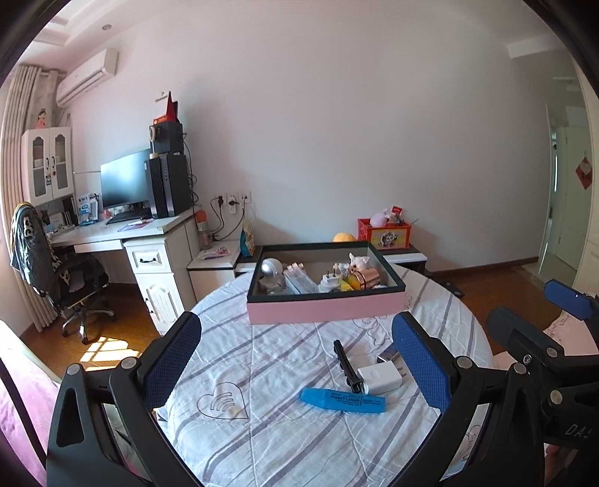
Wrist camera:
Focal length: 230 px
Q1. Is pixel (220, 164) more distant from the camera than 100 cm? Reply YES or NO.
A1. YES

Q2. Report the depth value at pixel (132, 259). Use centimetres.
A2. 107.6 cm

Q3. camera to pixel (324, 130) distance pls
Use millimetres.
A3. 1381 mm

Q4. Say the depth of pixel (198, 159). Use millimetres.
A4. 1421 mm

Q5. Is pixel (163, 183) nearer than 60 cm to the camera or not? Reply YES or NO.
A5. NO

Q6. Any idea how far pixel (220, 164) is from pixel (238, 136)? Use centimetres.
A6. 22.7 cm

